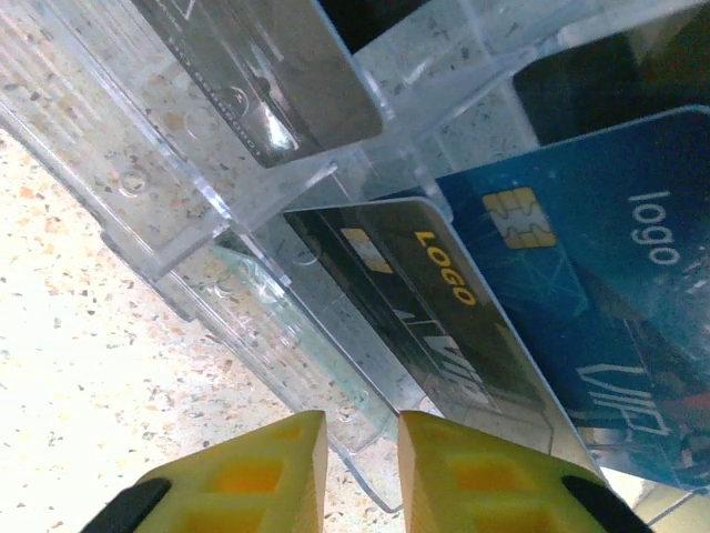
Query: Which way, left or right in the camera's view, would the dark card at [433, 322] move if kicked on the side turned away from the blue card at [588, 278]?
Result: right
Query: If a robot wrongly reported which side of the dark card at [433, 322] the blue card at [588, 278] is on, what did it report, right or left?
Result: left
